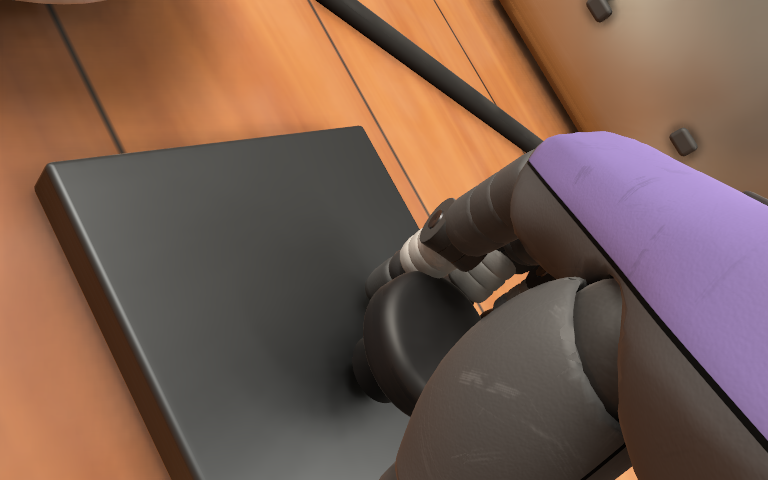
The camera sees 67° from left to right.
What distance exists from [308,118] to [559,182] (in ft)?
0.525

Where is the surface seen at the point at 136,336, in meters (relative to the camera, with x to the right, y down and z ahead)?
(-0.061, 0.024, 0.144)

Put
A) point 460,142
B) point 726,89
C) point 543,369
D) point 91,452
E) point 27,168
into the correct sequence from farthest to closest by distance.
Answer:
point 726,89 → point 460,142 → point 27,168 → point 91,452 → point 543,369

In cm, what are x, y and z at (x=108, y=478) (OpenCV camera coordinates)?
(-6.6, 5.7, 13.9)

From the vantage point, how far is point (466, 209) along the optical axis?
15.1 cm

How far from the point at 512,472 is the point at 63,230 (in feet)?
0.419

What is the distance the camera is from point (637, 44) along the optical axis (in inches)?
15.71

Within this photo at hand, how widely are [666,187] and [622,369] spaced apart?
32mm

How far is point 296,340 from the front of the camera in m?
0.175

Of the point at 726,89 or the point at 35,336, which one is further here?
the point at 726,89

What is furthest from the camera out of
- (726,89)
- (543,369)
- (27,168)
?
(726,89)

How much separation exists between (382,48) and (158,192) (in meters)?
0.186

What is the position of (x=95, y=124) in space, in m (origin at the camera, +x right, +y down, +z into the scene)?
(-0.089, -0.036, 0.179)

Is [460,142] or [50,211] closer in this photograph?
[50,211]

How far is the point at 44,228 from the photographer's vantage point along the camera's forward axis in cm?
15.5

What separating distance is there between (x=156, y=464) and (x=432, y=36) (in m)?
0.298

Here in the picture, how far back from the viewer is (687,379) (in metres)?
0.061

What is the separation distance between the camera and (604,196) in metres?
0.094

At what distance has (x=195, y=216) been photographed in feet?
0.561

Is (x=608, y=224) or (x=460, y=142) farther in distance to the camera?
(x=460, y=142)

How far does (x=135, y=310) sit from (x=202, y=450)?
0.127ft

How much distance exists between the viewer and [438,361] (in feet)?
0.519

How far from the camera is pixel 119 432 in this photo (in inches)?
5.70
